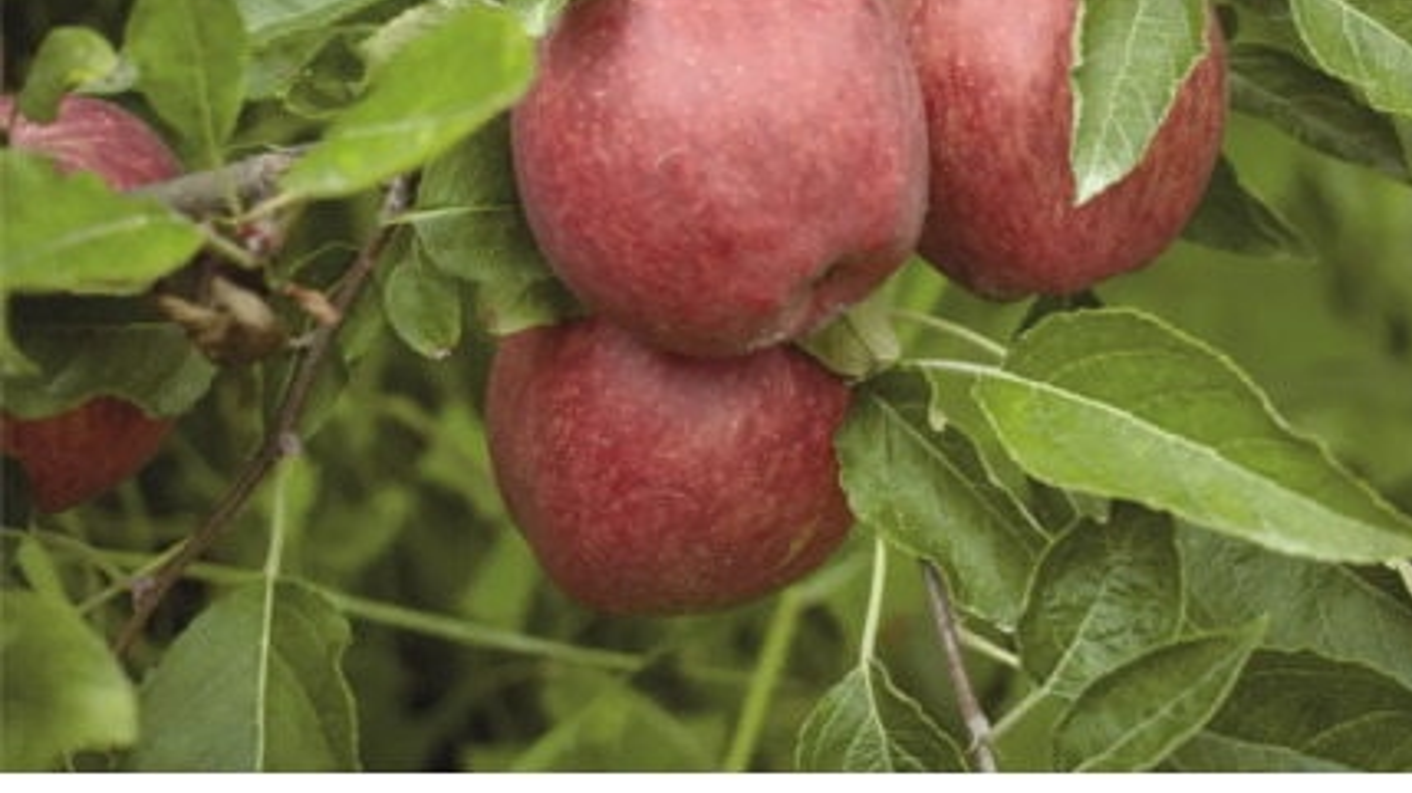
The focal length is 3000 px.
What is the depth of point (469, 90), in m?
0.462
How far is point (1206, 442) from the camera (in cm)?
51.1
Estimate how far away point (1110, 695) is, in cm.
52.1
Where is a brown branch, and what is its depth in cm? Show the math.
Location: (281, 422)
Edge pixels: (123, 653), (413, 176)
Apparent size = √((413 - 123)² + (653 - 176)²) = 558 px
Actual size ≈ 10.5 cm
Distance = focal length · actual size / apparent size = 3000 · 10.5 / 558 = 56.5 cm
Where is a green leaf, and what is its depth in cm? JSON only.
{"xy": [1179, 439], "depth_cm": 51.5}
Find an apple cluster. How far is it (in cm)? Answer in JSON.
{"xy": [778, 231], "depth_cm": 52.4}
